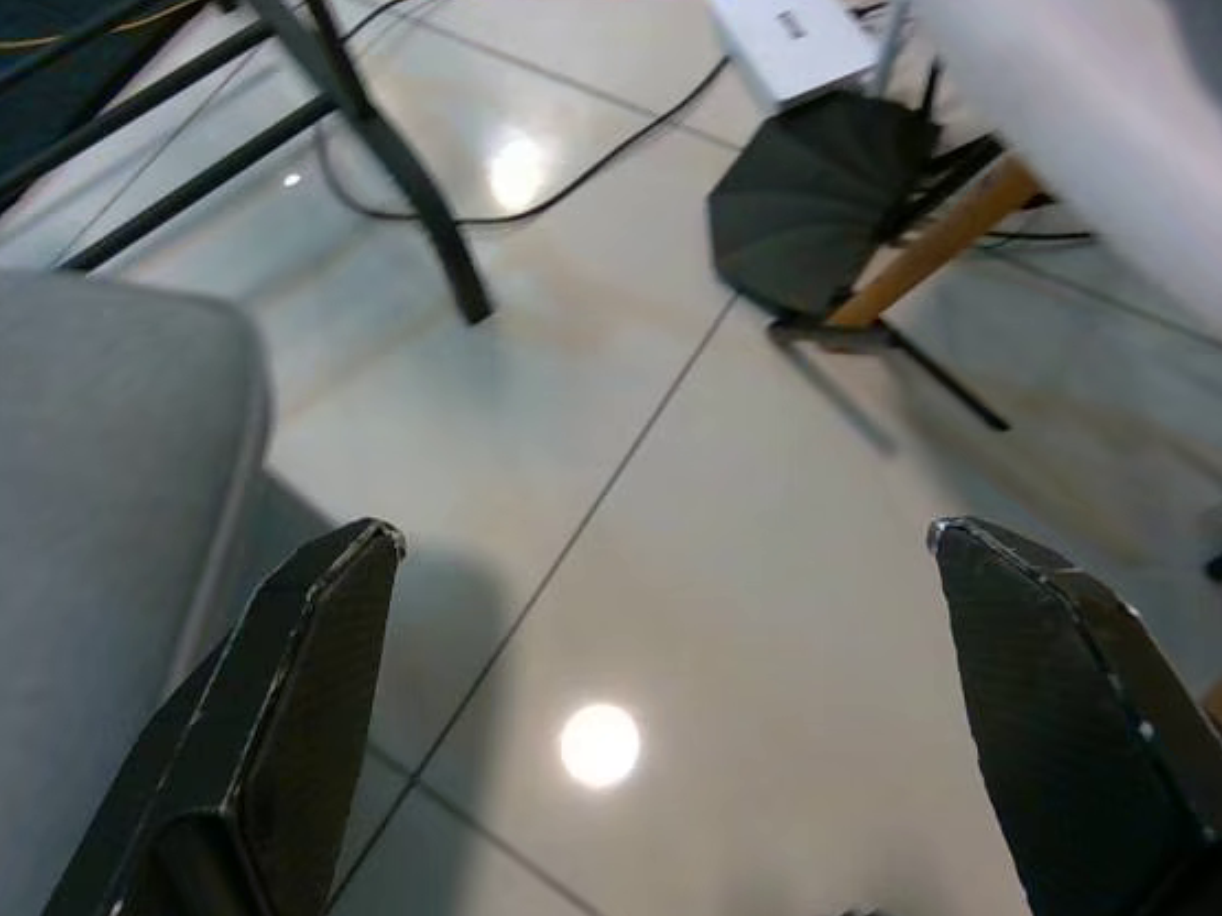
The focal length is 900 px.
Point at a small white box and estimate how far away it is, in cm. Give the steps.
Position in the image: (795, 42)
Endpoints: (731, 57), (844, 10)
Span in pixels = sqrt((844 - 731)^2 + (57 - 10)^2) = 122 px
Physical span: about 10.8 cm
Distance = focal length * physical span / span in pixels = 900 * 10.8 / 122 = 79.7 cm
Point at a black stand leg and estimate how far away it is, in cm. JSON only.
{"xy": [320, 51], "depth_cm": 68.6}
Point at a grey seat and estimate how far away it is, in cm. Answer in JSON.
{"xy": [80, 421], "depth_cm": 31.8}
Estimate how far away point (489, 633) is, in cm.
64.0
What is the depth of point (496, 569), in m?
0.66
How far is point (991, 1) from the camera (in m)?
0.35
